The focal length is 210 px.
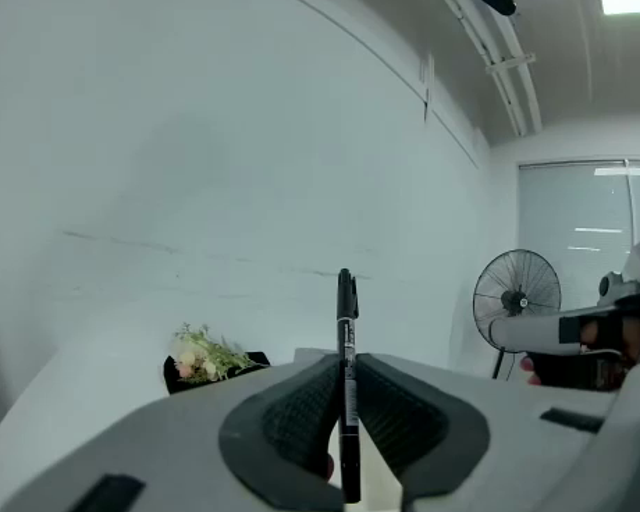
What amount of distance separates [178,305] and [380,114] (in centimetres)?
106.7

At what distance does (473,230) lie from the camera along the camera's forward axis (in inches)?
59.06

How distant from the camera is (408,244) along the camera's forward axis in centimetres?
100.2

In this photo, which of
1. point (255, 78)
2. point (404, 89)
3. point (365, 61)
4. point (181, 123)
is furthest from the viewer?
point (404, 89)

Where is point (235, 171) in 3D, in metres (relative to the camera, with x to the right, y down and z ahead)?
(-0.243, -0.238, 0.563)

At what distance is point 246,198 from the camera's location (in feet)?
1.93

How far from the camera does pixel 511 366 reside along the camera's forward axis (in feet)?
4.54

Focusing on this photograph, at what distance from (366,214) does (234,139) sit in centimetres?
55.2

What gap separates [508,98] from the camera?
3.623ft

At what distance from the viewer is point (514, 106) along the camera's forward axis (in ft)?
3.77

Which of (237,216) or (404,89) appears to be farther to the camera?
(404,89)

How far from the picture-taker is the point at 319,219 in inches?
28.44

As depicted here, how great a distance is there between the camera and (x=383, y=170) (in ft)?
2.84

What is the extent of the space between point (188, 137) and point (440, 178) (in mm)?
1298

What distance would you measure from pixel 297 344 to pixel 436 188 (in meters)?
1.13

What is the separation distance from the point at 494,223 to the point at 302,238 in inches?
79.89

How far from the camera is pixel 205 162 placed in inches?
20.35

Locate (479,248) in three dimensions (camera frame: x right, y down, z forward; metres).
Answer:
(1.440, -0.068, 1.601)

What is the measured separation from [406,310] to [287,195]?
33.23 inches

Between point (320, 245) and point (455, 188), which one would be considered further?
point (455, 188)

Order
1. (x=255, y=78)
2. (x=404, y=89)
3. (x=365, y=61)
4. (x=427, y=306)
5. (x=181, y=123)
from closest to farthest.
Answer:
(x=181, y=123) → (x=255, y=78) → (x=365, y=61) → (x=404, y=89) → (x=427, y=306)

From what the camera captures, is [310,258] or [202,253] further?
[310,258]

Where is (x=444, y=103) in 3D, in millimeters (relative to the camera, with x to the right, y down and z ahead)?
(876, -1114, 1163)
